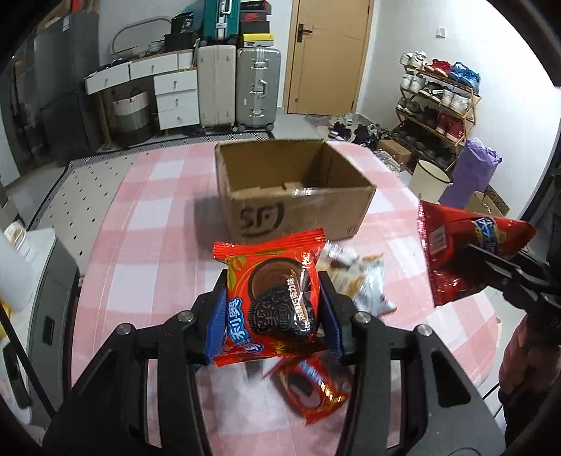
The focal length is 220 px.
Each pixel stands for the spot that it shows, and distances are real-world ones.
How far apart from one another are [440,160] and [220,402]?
2133mm

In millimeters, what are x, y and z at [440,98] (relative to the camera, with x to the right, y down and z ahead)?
(1426, -1050, 1208)

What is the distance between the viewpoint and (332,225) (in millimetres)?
352

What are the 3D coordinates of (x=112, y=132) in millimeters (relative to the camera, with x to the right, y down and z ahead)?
(-1862, -1017, 1810)

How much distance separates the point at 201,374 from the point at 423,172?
5.039 feet

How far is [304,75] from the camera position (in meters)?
2.257

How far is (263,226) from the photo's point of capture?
0.307 meters

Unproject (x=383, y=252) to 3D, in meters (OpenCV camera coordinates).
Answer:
(0.210, 0.060, 0.379)

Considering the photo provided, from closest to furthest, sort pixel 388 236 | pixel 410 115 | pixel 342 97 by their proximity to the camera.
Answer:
pixel 388 236 < pixel 410 115 < pixel 342 97

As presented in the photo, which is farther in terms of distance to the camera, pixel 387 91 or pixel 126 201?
pixel 387 91

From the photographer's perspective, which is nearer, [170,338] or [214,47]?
[170,338]

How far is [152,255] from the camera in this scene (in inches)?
13.16

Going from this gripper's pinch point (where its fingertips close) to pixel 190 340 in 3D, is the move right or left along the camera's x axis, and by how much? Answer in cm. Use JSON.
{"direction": "left", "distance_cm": 3.1}

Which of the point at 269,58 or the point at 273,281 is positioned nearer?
the point at 273,281

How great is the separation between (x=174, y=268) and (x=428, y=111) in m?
2.315

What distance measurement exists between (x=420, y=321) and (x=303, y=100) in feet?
9.281

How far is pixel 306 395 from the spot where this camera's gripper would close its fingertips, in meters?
0.163

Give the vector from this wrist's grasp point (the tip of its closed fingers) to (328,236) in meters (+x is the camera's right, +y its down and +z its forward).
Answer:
(0.095, -0.007, 0.243)

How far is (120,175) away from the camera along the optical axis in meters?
1.456

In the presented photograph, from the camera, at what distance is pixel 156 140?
1.920 m

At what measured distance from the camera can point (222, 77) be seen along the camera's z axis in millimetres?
1650

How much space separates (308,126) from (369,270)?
239.2 cm

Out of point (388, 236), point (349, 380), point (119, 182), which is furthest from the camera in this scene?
point (119, 182)

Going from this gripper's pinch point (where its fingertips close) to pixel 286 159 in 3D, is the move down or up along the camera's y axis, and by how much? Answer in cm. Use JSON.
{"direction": "up", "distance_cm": 16.7}

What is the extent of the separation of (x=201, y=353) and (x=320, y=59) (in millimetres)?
2980

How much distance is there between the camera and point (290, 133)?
6.877 feet

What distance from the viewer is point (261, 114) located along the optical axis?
1947 mm
